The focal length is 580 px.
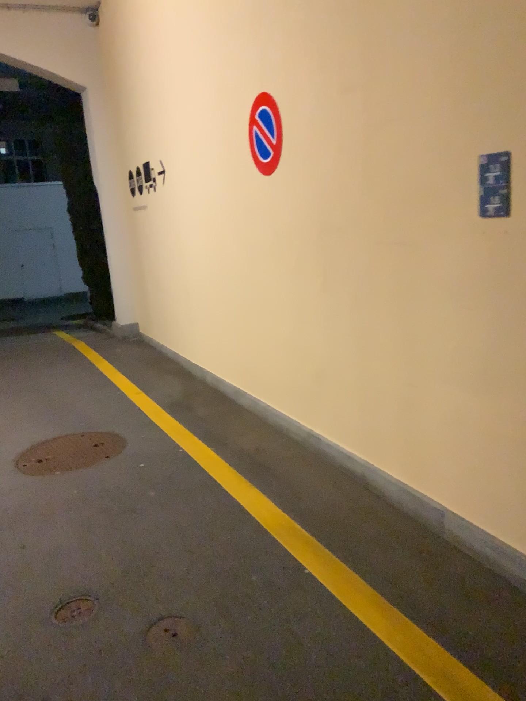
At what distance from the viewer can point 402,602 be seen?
7.41 feet

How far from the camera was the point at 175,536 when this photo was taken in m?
2.88

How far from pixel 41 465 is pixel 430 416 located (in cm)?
267

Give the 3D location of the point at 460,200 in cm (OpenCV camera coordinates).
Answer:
(78, -56, 228)

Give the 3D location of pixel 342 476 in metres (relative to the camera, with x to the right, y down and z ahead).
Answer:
(0.47, 0.78, 3.39)

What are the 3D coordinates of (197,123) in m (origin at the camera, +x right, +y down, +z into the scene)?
(-0.54, -1.83, 4.80)

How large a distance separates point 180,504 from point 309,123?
223 centimetres

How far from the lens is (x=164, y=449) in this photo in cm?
408

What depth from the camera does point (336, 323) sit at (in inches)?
130

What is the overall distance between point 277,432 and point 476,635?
2259mm

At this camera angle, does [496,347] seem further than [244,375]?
No

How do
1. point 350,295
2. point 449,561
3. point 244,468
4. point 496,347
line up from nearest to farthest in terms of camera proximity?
point 496,347 → point 449,561 → point 350,295 → point 244,468

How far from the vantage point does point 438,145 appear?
2332 mm

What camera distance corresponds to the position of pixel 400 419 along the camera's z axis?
2902mm

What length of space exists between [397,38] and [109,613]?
2668 mm

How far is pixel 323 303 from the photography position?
3400 millimetres

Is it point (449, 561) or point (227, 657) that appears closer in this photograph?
point (227, 657)

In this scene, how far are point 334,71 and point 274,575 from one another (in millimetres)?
2418

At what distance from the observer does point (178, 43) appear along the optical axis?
4.97m

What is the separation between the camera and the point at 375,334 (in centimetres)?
298

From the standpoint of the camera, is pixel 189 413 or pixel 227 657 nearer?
pixel 227 657

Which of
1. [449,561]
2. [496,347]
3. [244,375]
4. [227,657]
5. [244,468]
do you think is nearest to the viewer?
[227,657]

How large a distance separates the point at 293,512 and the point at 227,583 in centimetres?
64
